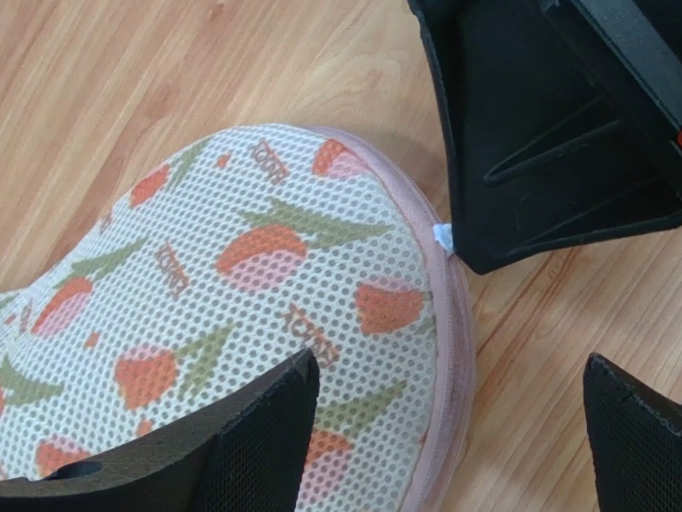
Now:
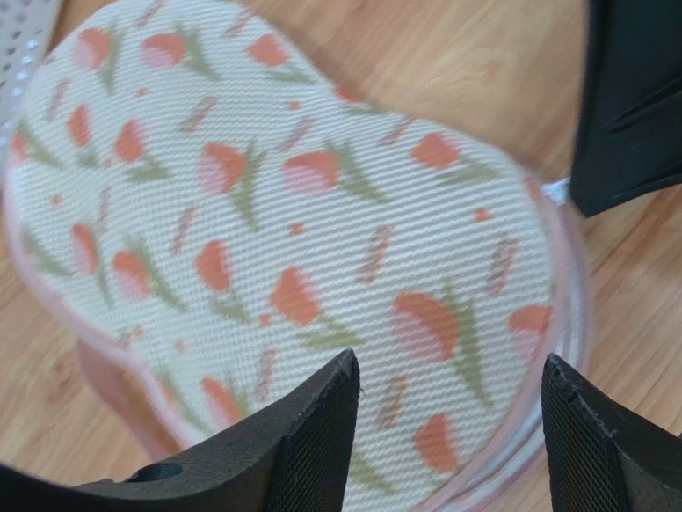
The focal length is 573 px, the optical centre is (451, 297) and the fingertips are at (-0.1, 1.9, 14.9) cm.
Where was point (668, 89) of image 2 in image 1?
[542, 136]
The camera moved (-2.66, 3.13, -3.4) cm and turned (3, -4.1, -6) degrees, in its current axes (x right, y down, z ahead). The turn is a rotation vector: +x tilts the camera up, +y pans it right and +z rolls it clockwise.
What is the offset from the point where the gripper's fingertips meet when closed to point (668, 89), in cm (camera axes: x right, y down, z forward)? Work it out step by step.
In image 1: (542, 136)
Lens distortion: small
Without the rotation = (542, 136) rotated by (-3, 4.1, 6) degrees = (598, 178)
Shift in y = 178 - 89 = 89 px
Pixels from centre = 178 - 297 = -119 px
Depth = (focal length × move down - pixels from centre × move ahead) / shift = (573 × 3.13 - (-119) × (-3.4)) / 89 = (1793.49 - 404.6) / 89 = 1388.89 / 89 = 15.6 cm
Right of the camera = (x - centre x) × depth / focal length = (668 - 451) × 15.6 / 573 = 5.9 cm
Down from the camera = (y - centre y) × depth / focal length = (89 - 297) × 15.6 / 573 = -5.7 cm
Offset = (right, down, depth) - fingertips = (5.9, -5.7, 15.6) - (-0.1, 1.9, 14.9) = (6.0, -7.6, 0.7) cm
Would the fingertips close on that exact spot? no
